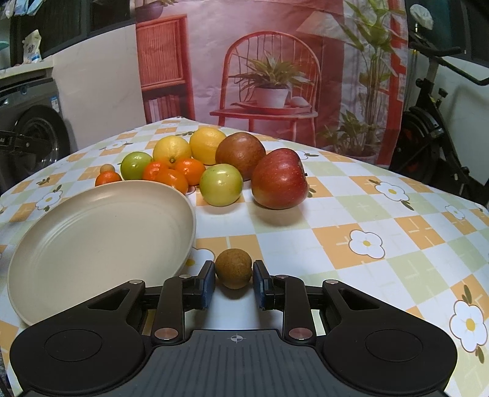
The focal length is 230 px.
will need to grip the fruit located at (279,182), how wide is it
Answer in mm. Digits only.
55

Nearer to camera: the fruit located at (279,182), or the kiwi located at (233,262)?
kiwi

